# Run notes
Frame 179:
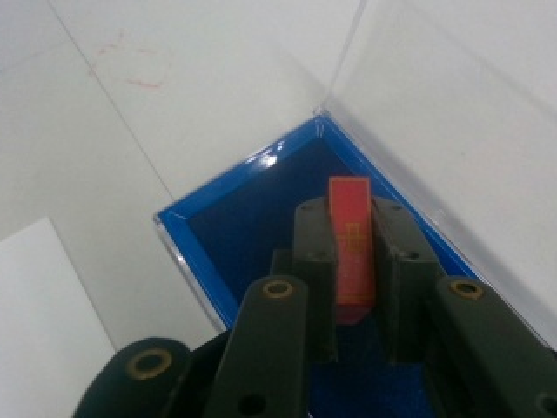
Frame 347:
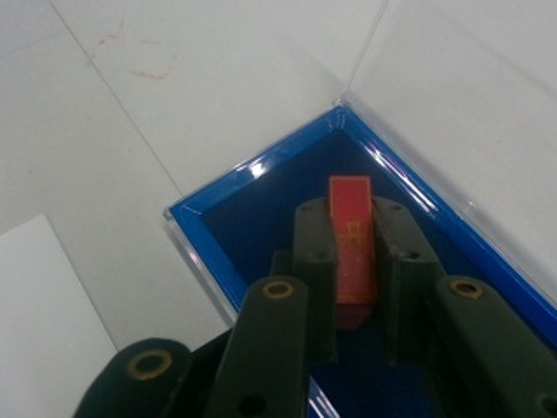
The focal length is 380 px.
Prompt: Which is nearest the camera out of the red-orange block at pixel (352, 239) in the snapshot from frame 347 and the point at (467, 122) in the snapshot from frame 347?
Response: The red-orange block at pixel (352, 239) in the snapshot from frame 347.

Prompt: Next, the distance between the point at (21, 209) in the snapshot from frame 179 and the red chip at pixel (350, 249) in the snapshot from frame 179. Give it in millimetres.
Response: 161 millimetres.

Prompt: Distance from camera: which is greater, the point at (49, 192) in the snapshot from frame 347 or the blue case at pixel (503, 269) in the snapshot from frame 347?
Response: The point at (49, 192) in the snapshot from frame 347.

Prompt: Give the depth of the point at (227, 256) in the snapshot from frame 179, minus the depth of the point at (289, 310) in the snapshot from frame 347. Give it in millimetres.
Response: 79 millimetres.

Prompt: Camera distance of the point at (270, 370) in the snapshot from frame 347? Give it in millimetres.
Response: 53 millimetres.

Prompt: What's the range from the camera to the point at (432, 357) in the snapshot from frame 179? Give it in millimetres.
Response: 71 millimetres.

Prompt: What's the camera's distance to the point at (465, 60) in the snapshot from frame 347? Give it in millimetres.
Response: 185 millimetres.

